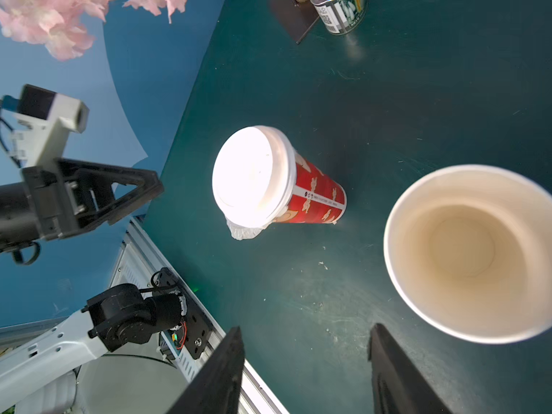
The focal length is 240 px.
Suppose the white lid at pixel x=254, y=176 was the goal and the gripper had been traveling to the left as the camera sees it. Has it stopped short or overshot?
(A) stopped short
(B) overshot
A

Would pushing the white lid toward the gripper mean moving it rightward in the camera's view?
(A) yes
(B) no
A

